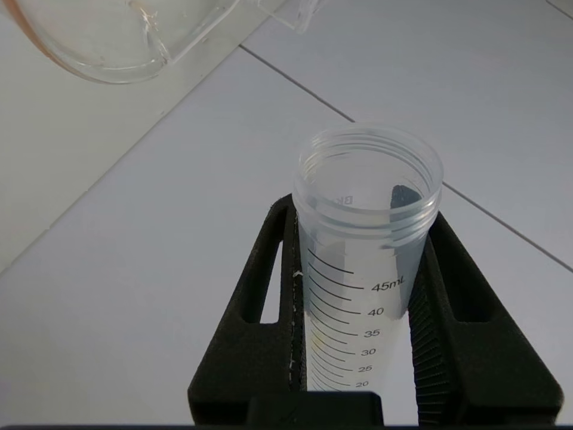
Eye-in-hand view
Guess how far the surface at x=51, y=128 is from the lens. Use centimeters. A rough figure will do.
24 centimeters

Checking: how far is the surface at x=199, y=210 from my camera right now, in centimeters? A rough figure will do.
34 centimeters

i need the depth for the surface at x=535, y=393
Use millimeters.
86 millimeters

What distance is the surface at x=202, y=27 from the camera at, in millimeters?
328 millimeters

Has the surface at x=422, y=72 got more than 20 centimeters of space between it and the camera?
Yes

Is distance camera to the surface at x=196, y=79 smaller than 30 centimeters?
No

